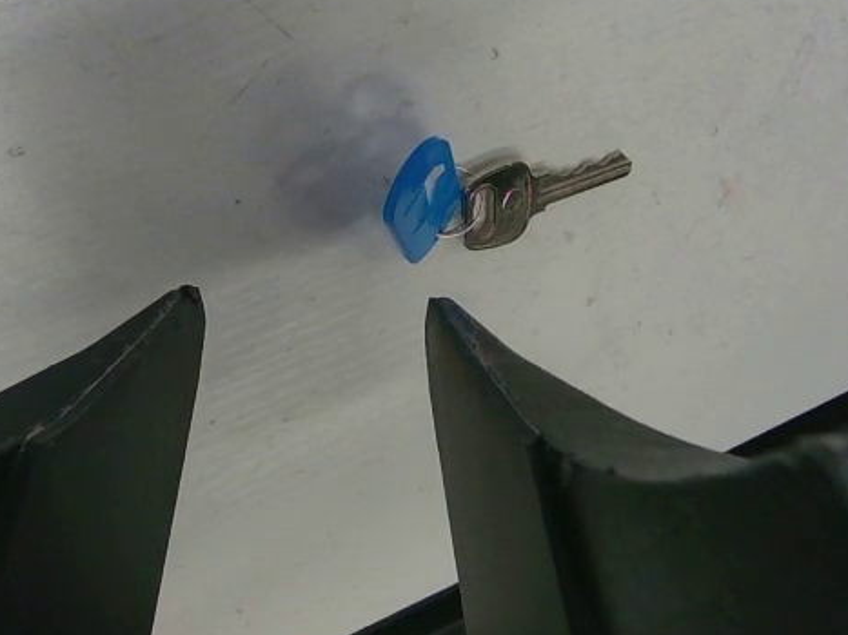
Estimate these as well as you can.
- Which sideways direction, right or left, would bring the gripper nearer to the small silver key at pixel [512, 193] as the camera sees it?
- right
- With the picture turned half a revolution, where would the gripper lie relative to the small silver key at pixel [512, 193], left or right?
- right
